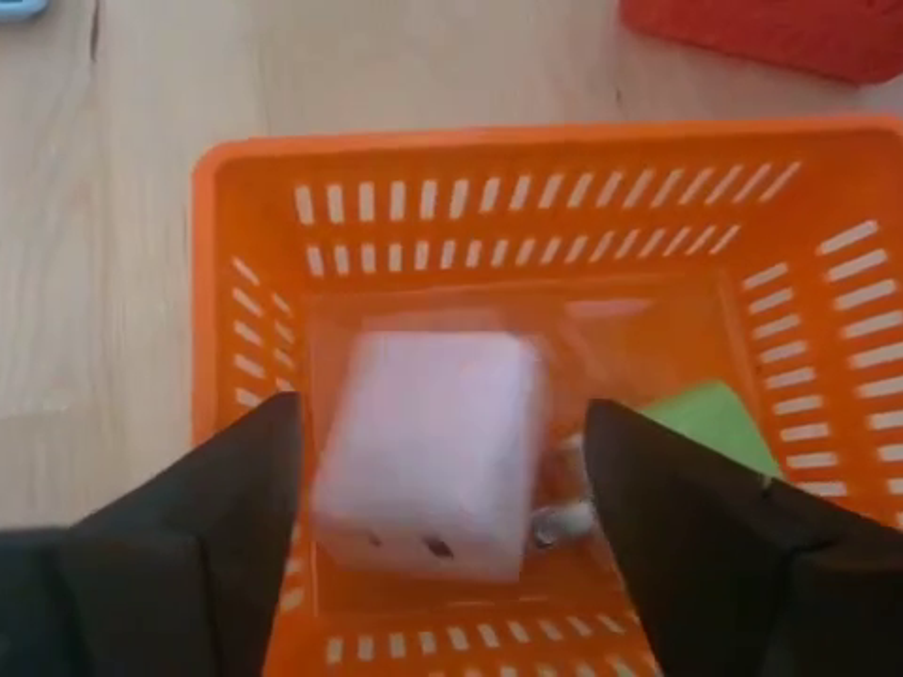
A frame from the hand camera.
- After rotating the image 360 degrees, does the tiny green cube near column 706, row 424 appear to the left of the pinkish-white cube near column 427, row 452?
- No.
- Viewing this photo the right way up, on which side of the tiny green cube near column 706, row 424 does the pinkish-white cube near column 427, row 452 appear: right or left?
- Left.
